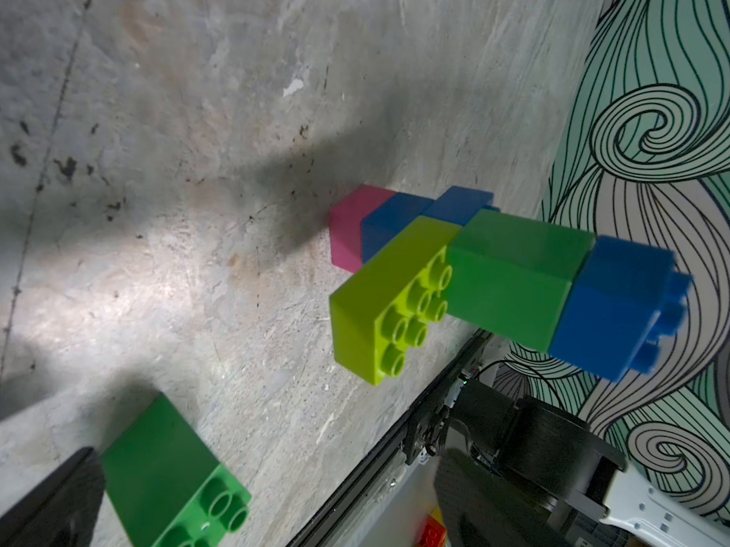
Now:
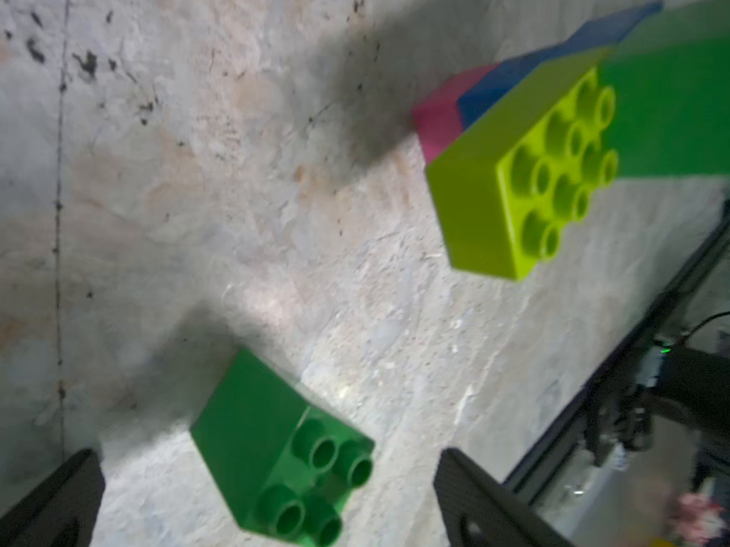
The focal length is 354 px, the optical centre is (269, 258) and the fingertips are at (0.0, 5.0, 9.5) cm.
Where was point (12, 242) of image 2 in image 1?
out of view
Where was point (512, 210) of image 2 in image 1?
[379, 344]
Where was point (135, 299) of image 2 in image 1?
[74, 367]
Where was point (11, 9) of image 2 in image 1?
[1, 117]
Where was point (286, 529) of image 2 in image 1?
out of view
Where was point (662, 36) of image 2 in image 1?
[485, 242]
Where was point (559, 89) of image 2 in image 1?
[421, 261]
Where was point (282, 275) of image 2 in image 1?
[205, 340]
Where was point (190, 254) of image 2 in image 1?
[130, 327]
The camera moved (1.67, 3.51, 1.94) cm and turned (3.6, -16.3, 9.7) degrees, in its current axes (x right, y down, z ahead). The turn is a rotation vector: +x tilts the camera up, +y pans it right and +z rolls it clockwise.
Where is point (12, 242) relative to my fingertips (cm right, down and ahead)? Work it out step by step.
Match in image 1: out of view, so can't triangulate
Depth ≈ 8.3 cm
Right of the camera = (x - centre x) * depth / focal length = (12 - 269) * 8.3 / 354 = -6.0 cm
Down from the camera = (y - centre y) * depth / focal length = (242 - 258) * 8.3 / 354 = -0.4 cm
From the fingertips = (right, down, depth) - fingertips = (-6.0, -0.4, 8.3) - (0.0, 5.0, 9.5) = (-6.0, -5.4, -1.2) cm
Would the fingertips close on that exact spot? no
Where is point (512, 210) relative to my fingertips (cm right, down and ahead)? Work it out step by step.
Match in image 1: (379, 344)
Lens distortion: small
Corrected for the turn = (379, 344) rotated by (-3.6, 16.3, -9.7) degrees = (525, 350)
Parallax in y = 350 - 210 = 140 px
Pixels from centre = 350 - 258 = 92 px
Depth = (focal length * move down - pixels from centre * move ahead) / parallax = (354 * 3.51 - 92 * 1.94) / 140 = (1242.54 - 178.48) / 140 = 1064.06 / 140 = 7.6 cm
Right of the camera = (x - centre x) * depth / focal length = (512 - 269) * 7.6 / 354 = 5.2 cm
Down from the camera = (y - centre y) * depth / focal length = (210 - 258) * 7.6 / 354 = -1.0 cm
From the fingertips = (right, down, depth) - fingertips = (5.2, -1.0, 7.6) - (0.0, 5.0, 9.5) = (5.2, -6.0, -1.9) cm
Would the fingertips close on that exact spot? no
